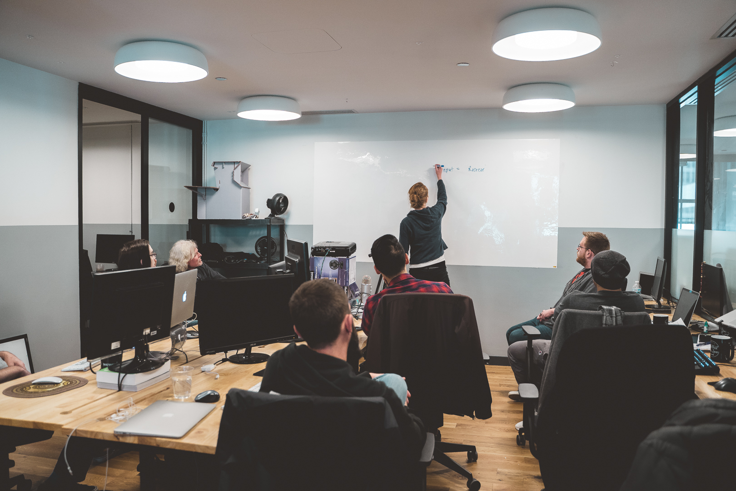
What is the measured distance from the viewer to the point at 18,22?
2.84 meters

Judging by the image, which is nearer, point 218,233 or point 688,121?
point 688,121

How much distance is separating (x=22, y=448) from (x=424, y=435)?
113 inches

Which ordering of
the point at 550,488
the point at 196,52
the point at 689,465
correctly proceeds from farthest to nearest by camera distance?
the point at 196,52
the point at 550,488
the point at 689,465

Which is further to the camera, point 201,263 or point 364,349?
point 201,263

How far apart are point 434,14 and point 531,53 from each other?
0.68m

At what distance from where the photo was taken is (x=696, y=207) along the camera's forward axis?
3.93m

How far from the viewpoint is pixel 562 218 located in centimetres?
492

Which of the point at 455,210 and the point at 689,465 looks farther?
the point at 455,210

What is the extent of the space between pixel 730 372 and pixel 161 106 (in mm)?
5360

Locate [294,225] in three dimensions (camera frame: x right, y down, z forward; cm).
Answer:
(-89, -24, 559)

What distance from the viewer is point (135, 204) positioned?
484 cm

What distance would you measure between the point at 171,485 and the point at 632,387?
7.85 feet

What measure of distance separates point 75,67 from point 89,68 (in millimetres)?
98

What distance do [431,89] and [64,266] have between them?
3606mm

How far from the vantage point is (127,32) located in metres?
3.01

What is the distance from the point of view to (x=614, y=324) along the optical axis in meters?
2.19

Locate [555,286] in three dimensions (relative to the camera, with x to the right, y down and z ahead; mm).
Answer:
(2018, 442, 4961)

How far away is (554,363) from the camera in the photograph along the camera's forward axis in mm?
2193

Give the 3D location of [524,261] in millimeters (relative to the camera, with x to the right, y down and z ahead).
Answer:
(1682, 174, 4977)

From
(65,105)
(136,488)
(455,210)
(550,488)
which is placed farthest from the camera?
(455,210)

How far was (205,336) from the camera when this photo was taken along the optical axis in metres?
2.19

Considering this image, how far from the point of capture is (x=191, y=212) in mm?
5742
